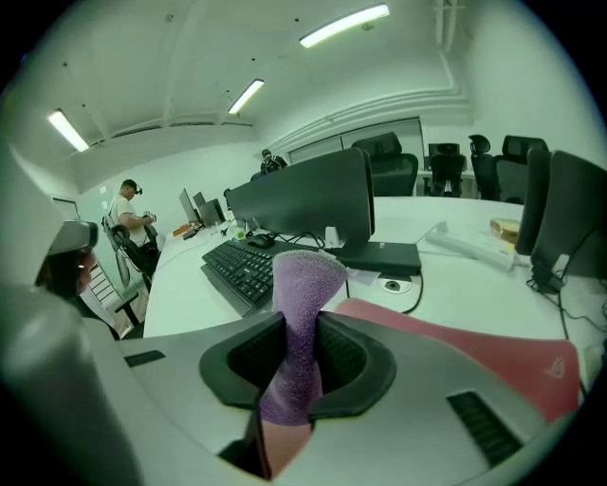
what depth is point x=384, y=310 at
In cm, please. 19.2 centimeters
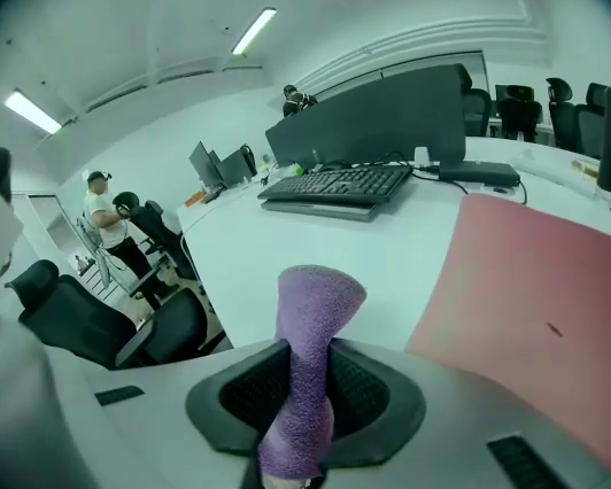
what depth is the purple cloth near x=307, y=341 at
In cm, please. 8.7 centimeters
